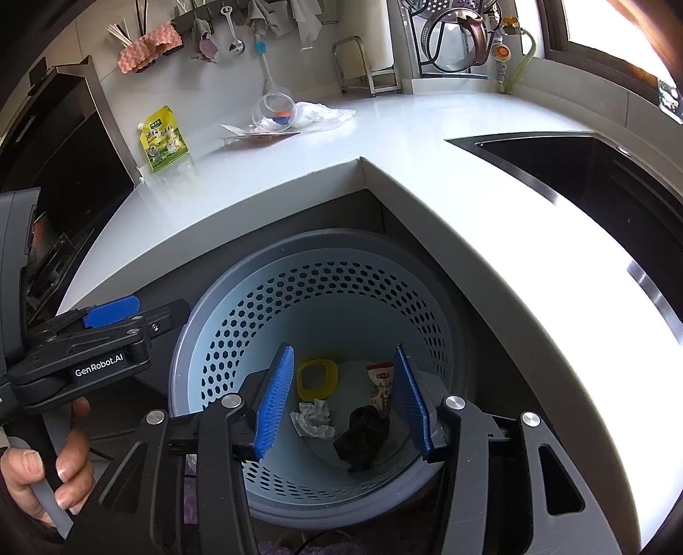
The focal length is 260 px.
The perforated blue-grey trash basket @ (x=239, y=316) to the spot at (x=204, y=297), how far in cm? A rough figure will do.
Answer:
Roughly 5 cm
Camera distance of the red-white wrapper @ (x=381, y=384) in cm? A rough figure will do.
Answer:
Roughly 37 cm
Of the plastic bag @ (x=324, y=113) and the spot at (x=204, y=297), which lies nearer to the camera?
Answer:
The spot at (x=204, y=297)
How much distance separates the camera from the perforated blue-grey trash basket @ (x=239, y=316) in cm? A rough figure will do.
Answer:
Roughly 29 cm
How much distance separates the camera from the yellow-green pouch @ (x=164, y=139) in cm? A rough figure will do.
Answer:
Roughly 53 cm
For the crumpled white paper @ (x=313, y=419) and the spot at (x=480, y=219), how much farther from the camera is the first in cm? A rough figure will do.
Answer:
Roughly 23 cm
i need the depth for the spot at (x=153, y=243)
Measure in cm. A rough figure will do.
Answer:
Roughly 22 cm
